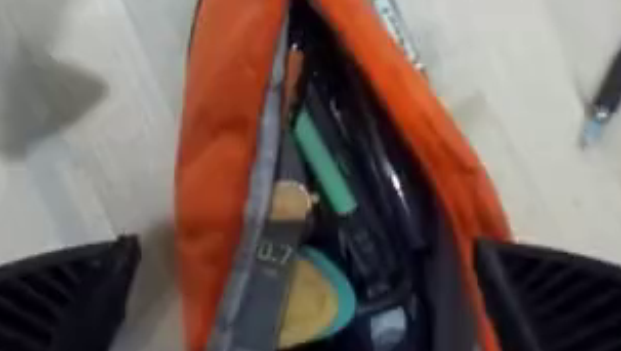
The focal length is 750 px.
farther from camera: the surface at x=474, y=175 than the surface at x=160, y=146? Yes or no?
no

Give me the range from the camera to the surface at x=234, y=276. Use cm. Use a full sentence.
The surface at x=234, y=276 has a depth from the camera of 26.8 centimeters.

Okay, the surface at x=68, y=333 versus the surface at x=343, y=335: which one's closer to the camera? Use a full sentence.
Of the surface at x=68, y=333 and the surface at x=343, y=335, the lower depth value goes to the surface at x=68, y=333.

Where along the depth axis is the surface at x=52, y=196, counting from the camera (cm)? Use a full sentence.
The distance from the camera to the surface at x=52, y=196 is 33.8 centimeters.

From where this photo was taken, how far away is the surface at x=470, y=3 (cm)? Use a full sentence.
Measured from the camera, the surface at x=470, y=3 is 35.6 centimeters away.

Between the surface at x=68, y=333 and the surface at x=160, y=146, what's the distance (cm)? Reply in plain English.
Straight-line distance, the surface at x=68, y=333 to the surface at x=160, y=146: 20.4 centimeters.

